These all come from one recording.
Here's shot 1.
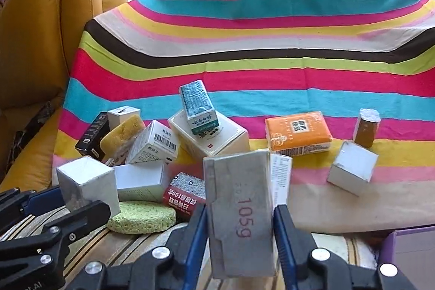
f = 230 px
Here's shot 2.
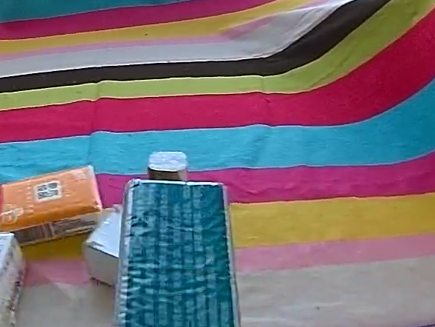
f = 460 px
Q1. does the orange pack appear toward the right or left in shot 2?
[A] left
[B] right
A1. A

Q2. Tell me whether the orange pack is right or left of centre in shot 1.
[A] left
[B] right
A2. B

